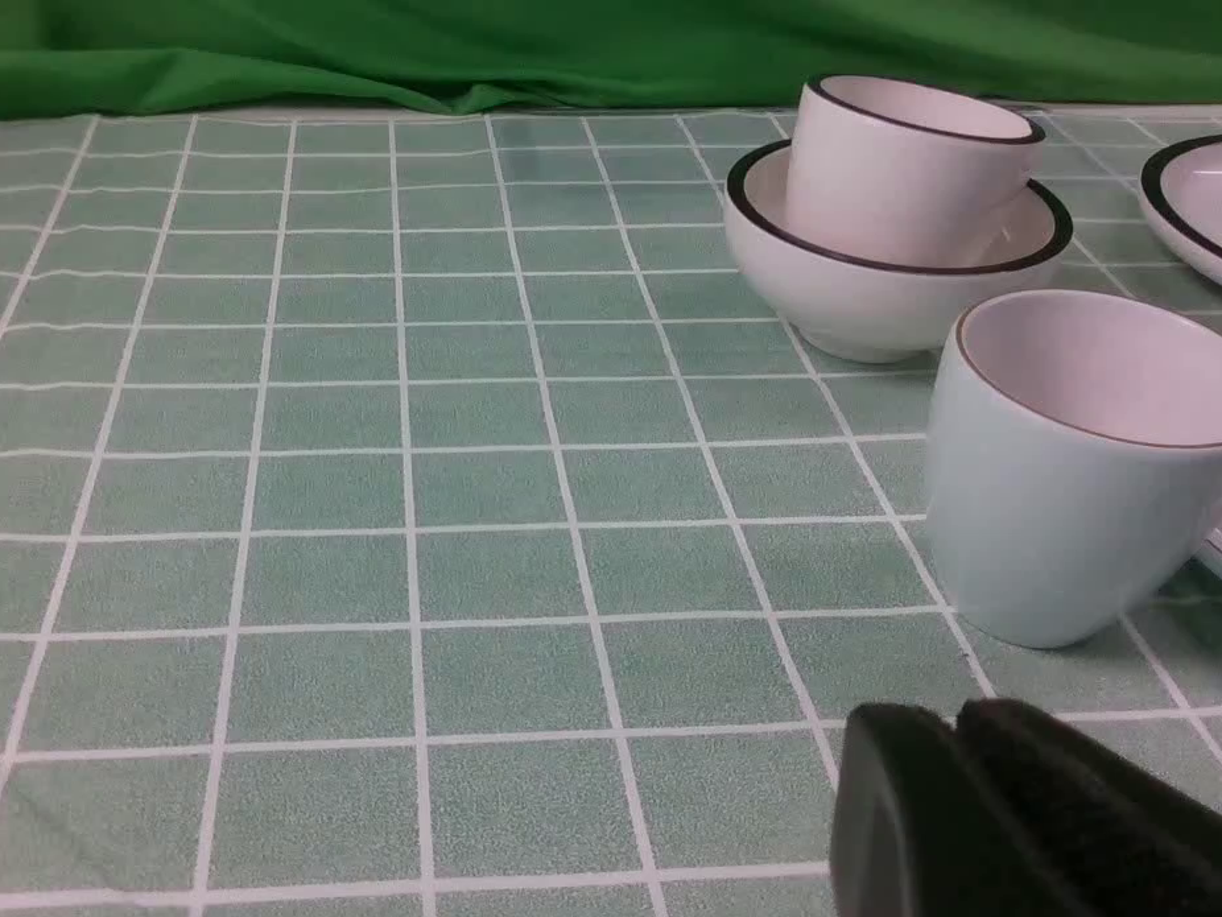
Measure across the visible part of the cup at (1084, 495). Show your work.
Actual span ≈ 9.1 cm
Edge pixels: (1049, 646), (1131, 301)
Apparent span = √((1131 − 1049)² + (646 − 301)²) = 355 px
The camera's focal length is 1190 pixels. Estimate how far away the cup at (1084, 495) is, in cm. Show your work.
Distance = focal length × actual span / apparent span = 1190 × 9.1 / 355 = 30.5 cm
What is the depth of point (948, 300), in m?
0.37
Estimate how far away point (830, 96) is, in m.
0.38
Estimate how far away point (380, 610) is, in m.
0.32
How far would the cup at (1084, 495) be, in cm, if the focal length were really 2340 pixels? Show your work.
Distance = focal length × actual span / apparent span = 2340 × 9.1 / 355 = 60.0 cm
